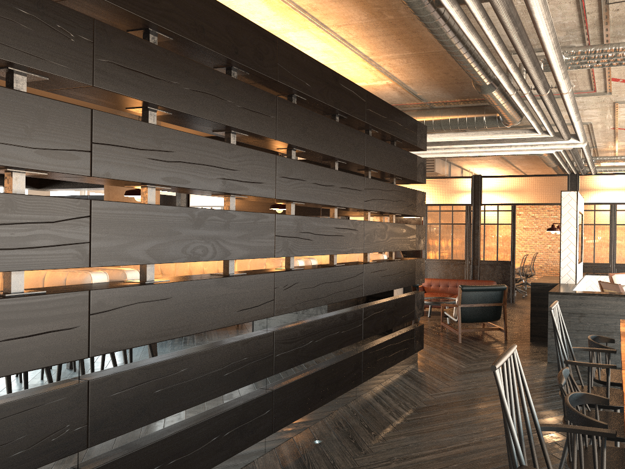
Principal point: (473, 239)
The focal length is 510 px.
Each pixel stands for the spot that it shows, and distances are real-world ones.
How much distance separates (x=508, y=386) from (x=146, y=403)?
1.81 m

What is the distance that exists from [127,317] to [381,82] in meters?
3.77

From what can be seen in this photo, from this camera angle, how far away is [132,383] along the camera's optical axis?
2363 millimetres

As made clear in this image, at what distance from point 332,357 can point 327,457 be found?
958 millimetres

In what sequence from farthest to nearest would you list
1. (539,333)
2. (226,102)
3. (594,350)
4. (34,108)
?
(539,333)
(594,350)
(226,102)
(34,108)

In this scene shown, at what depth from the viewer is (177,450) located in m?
2.61

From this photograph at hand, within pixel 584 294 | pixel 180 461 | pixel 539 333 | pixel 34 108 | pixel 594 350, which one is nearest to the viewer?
pixel 34 108

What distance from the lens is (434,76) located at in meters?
5.21

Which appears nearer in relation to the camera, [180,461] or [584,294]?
[180,461]

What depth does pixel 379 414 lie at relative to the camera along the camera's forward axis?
4.11m

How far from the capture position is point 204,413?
2.85 meters

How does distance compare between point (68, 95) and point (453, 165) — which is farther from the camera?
point (453, 165)

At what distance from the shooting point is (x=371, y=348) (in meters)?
4.67

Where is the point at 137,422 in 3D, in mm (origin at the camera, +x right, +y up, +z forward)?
(-1579, -862, 2391)

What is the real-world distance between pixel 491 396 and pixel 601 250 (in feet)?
22.5

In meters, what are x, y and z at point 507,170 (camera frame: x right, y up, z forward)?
(0.82, 1.68, 12.30)

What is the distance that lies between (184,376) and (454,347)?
14.1ft

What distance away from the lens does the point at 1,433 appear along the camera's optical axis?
186 cm

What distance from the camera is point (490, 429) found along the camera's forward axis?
383cm

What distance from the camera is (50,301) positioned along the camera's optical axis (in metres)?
2.01

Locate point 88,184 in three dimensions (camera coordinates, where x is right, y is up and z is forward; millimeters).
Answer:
(-5309, 764, 6992)

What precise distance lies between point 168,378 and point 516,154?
6.21 m
